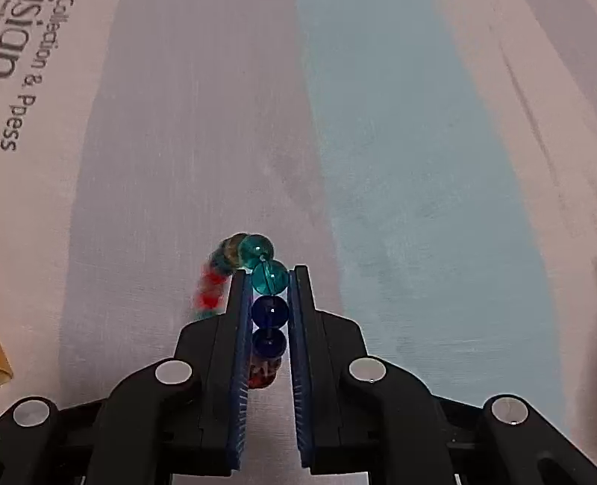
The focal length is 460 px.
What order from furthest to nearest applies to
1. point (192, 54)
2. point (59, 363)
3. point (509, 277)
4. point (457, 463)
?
point (192, 54) > point (509, 277) > point (59, 363) > point (457, 463)

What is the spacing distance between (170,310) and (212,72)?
0.561ft

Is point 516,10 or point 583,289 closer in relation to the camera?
point 583,289

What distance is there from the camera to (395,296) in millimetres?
259

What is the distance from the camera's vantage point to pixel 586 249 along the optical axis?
0.988 ft

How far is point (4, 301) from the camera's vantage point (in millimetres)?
208

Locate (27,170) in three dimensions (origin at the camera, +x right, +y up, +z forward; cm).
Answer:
(-16.3, 3.9, 24.0)

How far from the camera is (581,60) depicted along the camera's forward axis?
418mm

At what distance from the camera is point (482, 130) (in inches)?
13.04

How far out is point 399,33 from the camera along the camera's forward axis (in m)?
0.364

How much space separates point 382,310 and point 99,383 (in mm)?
155

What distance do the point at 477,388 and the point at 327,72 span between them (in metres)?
0.241

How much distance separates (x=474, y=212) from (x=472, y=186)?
0.82 inches

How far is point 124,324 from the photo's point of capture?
22.0cm

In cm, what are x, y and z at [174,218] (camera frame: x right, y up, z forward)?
(-6.9, 1.2, 25.0)

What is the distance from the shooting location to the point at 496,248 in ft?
0.938

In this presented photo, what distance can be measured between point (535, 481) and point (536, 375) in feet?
0.792

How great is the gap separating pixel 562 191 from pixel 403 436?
32.8 centimetres

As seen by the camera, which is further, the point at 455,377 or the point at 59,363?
the point at 455,377

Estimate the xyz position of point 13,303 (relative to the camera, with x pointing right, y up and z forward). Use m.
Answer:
(-0.150, -0.037, 0.209)

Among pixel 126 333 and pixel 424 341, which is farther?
pixel 424 341

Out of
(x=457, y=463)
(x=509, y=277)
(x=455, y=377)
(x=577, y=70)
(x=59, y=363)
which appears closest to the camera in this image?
(x=457, y=463)

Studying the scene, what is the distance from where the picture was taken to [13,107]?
0.255m
